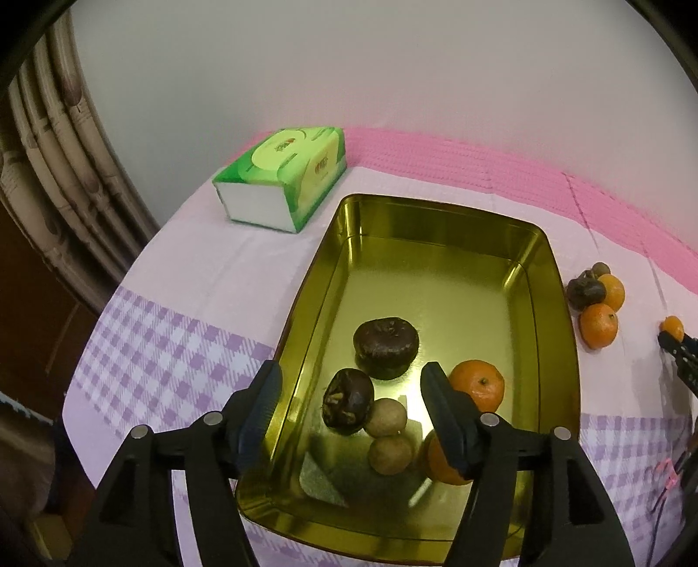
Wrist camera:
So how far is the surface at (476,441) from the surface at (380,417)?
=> about 8.2 centimetres
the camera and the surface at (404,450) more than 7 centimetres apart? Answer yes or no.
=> yes
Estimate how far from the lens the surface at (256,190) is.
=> about 23.0 centimetres
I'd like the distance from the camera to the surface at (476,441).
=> about 6.5 centimetres
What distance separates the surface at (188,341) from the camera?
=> about 19.7 centimetres
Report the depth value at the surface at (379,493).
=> about 13.1 centimetres
